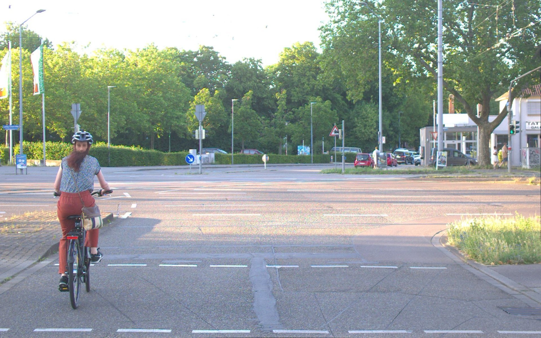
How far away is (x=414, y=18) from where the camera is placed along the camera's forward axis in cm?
6105

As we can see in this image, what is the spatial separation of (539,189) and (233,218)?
13.7 metres

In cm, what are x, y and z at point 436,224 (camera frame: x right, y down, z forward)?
(352, 123, 2028)

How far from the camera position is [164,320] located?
910 cm

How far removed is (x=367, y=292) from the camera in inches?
436

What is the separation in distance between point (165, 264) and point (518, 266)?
4900 millimetres

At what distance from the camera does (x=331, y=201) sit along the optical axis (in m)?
26.2

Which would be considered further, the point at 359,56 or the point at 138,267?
the point at 359,56

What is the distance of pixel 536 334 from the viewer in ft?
28.3

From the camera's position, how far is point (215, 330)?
8685 mm

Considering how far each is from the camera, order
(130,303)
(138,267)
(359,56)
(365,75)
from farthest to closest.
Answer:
(365,75) → (359,56) → (138,267) → (130,303)

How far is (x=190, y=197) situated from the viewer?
91.3 ft

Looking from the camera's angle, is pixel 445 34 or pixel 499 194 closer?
pixel 499 194

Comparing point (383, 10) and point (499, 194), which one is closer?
point (499, 194)

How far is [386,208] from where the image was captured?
79.3ft

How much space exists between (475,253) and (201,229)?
605cm

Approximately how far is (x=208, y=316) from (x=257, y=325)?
0.67 metres

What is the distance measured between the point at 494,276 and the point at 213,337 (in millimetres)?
5438

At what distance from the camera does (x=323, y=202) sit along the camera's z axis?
25.9 m

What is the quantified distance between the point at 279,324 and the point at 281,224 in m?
10.9

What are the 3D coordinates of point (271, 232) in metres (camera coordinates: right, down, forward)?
(0.05, 1.25, 18.15)

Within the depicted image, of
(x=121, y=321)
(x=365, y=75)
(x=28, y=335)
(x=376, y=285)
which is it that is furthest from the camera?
(x=365, y=75)

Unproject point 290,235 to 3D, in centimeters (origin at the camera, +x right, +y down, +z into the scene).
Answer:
(40, 127, 1768)
